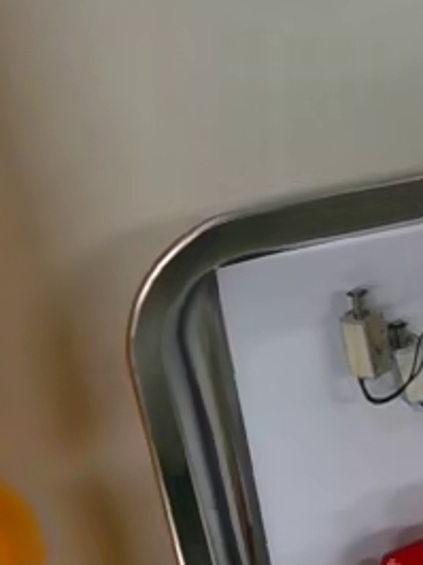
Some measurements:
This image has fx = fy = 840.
From the viewpoint of this photo, point (336,557) is 12 inches away.
The range from the camera to point (241,266) is 10 inches.
Point (215,538) appears at a camera distance of 10 inches.
